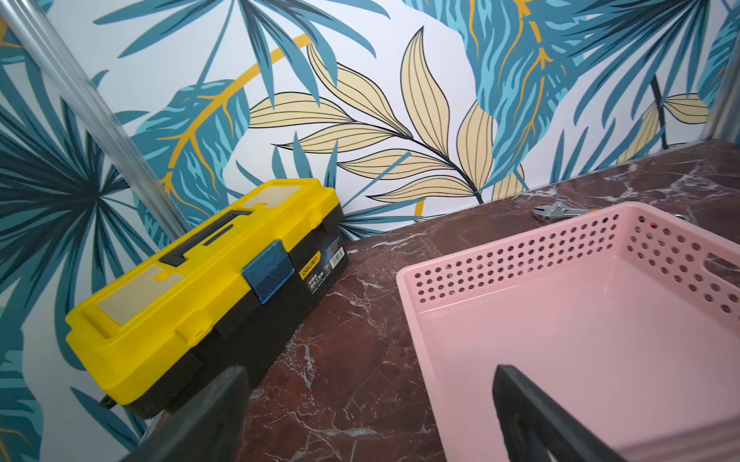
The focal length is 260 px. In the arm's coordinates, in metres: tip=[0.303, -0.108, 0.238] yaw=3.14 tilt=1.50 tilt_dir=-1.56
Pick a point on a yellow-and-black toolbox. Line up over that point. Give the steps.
Yellow-and-black toolbox: pixel (200, 280)
Where the gripper would land: below the image
Error right in the image ≈ -0.206 m
Error up in the image ≈ 0.168 m
Image right, in the arm's axes = (cos(yaw), sin(yaw)) = (cos(3.14), sin(3.14)) = (-1.000, 0.002)
Image up, in the arm's axes = (-sin(yaw), cos(yaw)) = (-0.002, -1.000)
Move = error right * image right + error up * image up = -0.206 * (-1.000, 0.002) + 0.168 * (-0.002, -1.000) = (0.206, -0.168) m
New position = tip + move = (0.303, -0.108) + (0.206, -0.168) = (0.509, -0.276) m
Length of the move = sqrt(0.206^2 + (-0.168)^2) = 0.266 m
Lined up already (within 0.02 m)? 0.266 >= 0.02, so no
